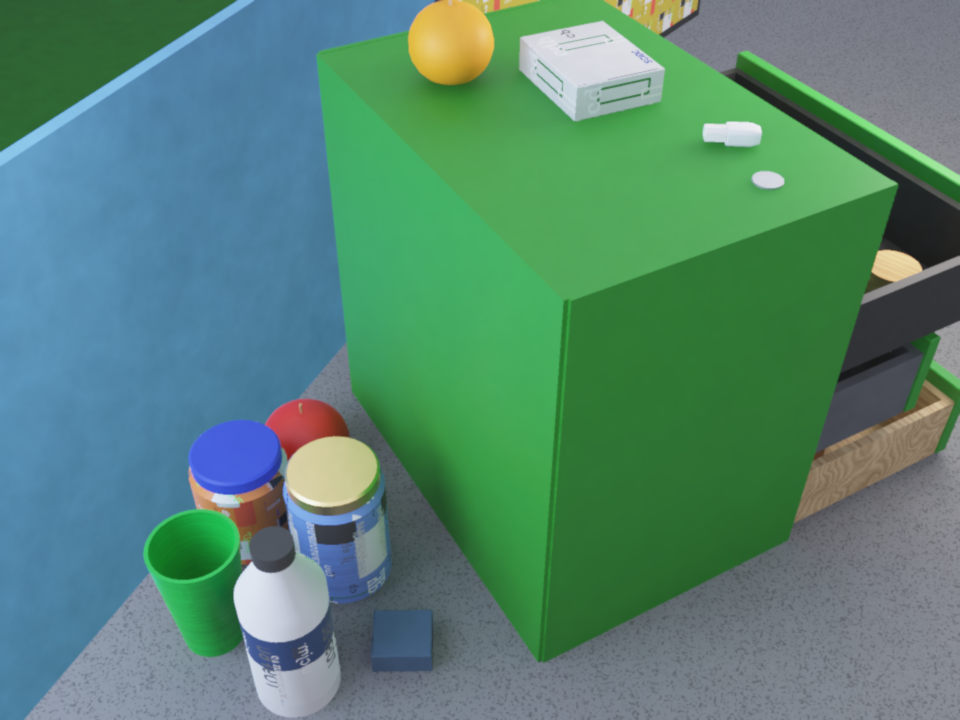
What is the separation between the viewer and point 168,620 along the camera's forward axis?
866 millimetres

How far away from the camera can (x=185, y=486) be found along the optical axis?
159.7 centimetres

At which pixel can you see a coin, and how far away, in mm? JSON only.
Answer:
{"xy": [767, 180], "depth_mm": 690}

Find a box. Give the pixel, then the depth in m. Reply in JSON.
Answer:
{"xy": [590, 70], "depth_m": 0.753}

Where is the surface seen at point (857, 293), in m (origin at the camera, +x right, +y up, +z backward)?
(0.267, 0.047, -0.745)

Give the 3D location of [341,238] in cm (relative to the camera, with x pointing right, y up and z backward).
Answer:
(-12.3, 10.8, -93.4)

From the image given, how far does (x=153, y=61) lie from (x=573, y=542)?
2.808 ft

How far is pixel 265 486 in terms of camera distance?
859 millimetres

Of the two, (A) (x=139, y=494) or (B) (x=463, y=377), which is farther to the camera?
(A) (x=139, y=494)

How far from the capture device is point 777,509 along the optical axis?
884 millimetres

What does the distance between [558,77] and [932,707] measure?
555mm

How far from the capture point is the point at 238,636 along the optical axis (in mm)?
843

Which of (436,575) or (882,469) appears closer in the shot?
(436,575)

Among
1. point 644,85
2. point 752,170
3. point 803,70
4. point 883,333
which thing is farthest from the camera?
point 803,70

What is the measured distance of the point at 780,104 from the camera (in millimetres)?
1016

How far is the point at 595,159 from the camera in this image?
2.339 ft

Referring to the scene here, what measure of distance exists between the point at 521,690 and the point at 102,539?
82.9cm

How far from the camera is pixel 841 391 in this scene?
33.05 inches

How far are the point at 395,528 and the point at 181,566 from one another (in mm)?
194
